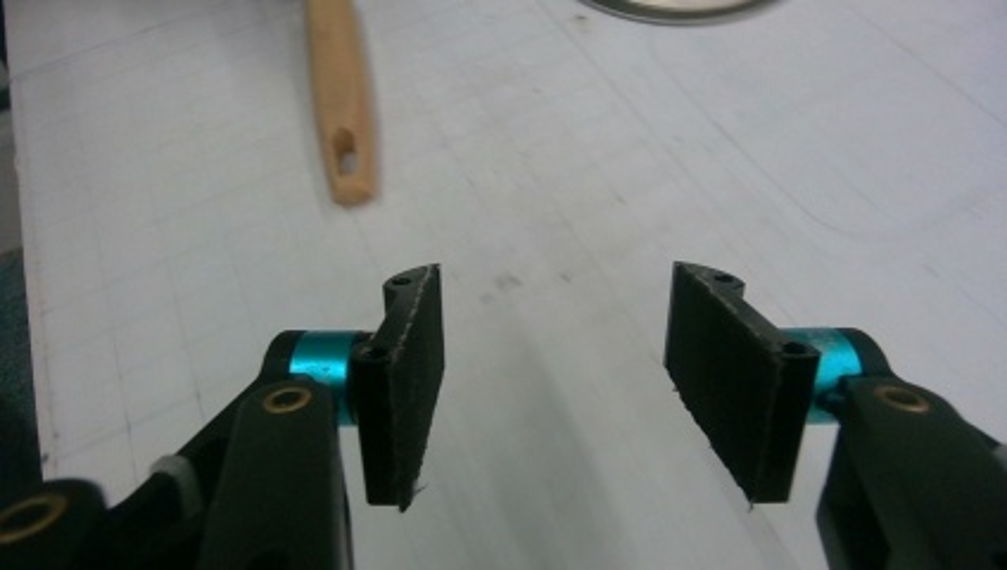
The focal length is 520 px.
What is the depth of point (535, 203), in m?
0.203
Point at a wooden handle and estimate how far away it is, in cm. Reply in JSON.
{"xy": [340, 81], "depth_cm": 21.5}
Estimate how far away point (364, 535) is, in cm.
15.2
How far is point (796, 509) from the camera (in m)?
0.150
